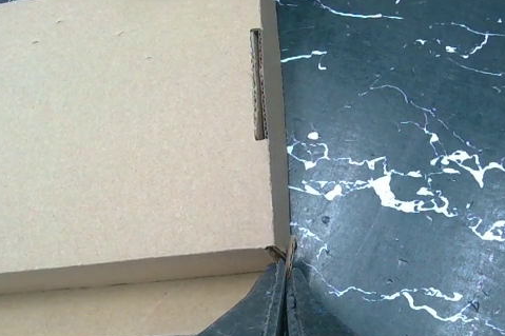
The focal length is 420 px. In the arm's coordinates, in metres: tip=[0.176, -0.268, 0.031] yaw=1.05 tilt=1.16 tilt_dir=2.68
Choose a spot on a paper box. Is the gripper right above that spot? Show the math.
Paper box: at (108, 118)
Spot straight below the gripper: (292, 286)
Gap right in the picture ≈ -0.070 m
Gap up in the picture ≈ 0.064 m
Picture right, in the arm's axes = (cos(yaw), sin(yaw)) = (cos(1.05), sin(1.05)) = (0.498, 0.867)
Picture up, in the arm's axes = (-sin(yaw), cos(yaw)) = (-0.867, 0.498)
Move = gap right * picture right + gap up * picture up = -0.070 * (0.498, 0.867) + 0.064 * (-0.867, 0.498) = (-0.090, -0.029) m
New position = tip + move = (0.176, -0.268) + (-0.090, -0.029) = (0.086, -0.297) m
Length of the move = sqrt((-0.090)^2 + (-0.029)^2) = 0.095 m
Lined up (within 0.02 m)? 0.095 >= 0.02, so no
